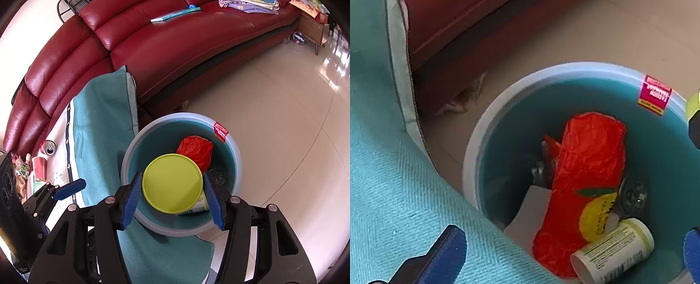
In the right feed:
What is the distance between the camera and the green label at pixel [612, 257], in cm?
29.9cm
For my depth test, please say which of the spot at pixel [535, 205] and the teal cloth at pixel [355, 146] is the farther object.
The spot at pixel [535, 205]
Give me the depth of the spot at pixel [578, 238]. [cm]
32.5cm
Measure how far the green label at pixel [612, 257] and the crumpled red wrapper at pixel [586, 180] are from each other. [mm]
92mm
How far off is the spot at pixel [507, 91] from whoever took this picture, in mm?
268mm
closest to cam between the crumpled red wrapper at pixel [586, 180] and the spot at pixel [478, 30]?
The crumpled red wrapper at pixel [586, 180]
